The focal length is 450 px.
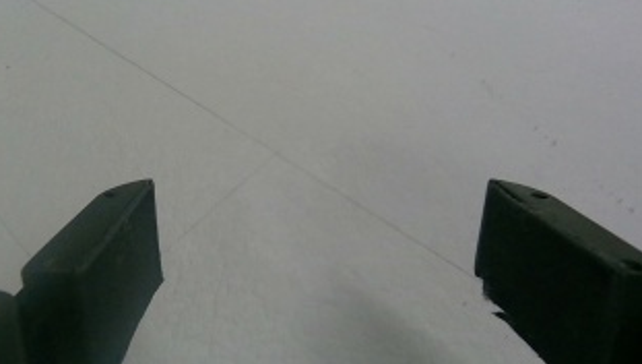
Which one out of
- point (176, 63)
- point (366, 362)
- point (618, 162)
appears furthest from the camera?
point (176, 63)

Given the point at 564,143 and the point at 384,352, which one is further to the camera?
the point at 564,143

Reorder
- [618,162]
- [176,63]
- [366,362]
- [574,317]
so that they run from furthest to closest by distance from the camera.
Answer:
1. [176,63]
2. [618,162]
3. [366,362]
4. [574,317]

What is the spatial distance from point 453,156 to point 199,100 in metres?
0.113

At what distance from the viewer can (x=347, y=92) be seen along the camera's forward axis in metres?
0.205

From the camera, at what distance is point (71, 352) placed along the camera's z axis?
63 millimetres

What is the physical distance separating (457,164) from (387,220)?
0.039 m

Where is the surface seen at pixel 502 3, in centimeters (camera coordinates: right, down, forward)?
(9.5, -9.5, 24.6)

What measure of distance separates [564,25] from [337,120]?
0.130m

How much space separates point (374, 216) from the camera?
0.164 m

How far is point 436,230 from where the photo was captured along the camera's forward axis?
6.34 inches

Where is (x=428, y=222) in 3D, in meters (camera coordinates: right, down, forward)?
(0.037, 0.014, 0.163)

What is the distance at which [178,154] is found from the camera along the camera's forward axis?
0.603ft

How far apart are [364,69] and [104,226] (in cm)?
16.4

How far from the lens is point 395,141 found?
187 mm

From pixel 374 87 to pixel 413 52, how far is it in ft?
0.105

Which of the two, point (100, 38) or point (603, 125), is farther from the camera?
point (100, 38)

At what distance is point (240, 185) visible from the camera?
0.173 meters

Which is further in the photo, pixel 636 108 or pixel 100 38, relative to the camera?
pixel 100 38

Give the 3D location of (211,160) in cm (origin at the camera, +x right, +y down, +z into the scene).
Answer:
(-4.5, -0.9, 18.1)

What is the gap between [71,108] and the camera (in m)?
0.202

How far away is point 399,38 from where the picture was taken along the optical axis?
0.751 feet
